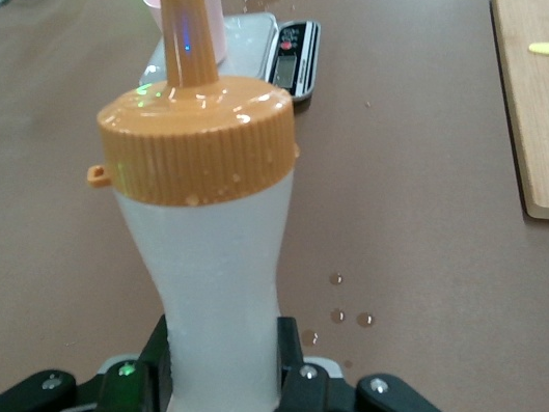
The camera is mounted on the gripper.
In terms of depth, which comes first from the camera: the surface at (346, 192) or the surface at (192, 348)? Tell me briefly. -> the surface at (192, 348)
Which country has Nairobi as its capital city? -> Nairobi is the capital of Kenya.
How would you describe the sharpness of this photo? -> Slightly soft and grainy
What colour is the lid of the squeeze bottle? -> Orange-yellow
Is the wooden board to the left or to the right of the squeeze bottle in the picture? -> Right
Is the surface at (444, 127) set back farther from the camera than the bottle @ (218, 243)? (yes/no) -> Yes
